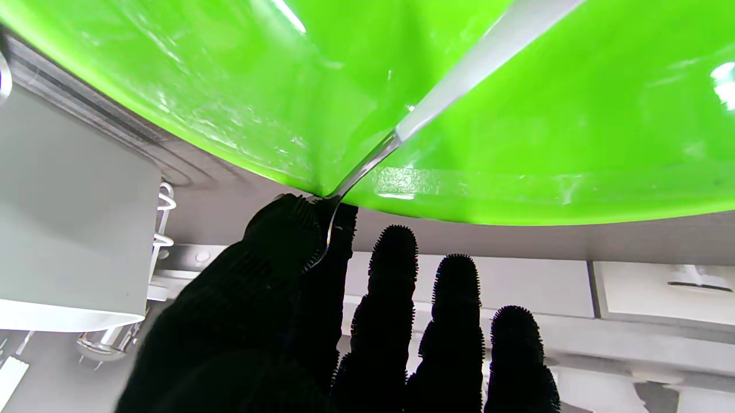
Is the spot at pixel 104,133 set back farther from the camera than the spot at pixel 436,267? No
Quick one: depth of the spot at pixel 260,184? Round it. 10 inches
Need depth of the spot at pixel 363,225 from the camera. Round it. 12 inches
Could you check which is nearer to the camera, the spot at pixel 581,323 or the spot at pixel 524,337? The spot at pixel 524,337
